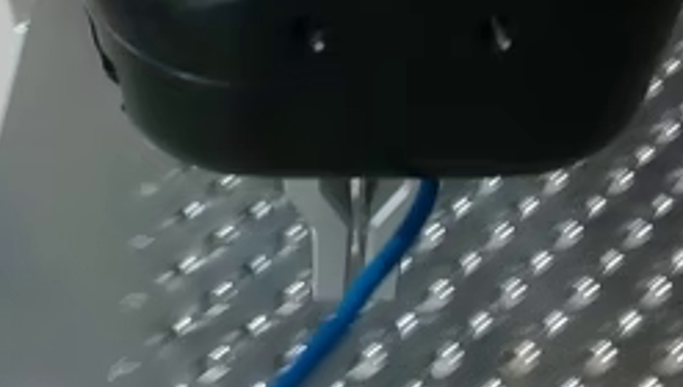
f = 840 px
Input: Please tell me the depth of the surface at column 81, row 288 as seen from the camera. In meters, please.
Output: The depth is 0.228 meters.
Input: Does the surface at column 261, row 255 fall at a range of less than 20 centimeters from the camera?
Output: no
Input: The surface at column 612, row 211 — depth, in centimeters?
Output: About 25.5 centimeters from the camera.
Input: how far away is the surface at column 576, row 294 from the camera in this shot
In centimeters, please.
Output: I'd estimate 23.5 centimeters.
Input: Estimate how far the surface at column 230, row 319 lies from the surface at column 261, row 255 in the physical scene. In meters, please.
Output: I get 0.023 meters.
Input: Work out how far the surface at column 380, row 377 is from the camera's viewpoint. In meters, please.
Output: 0.215 meters, roughly.
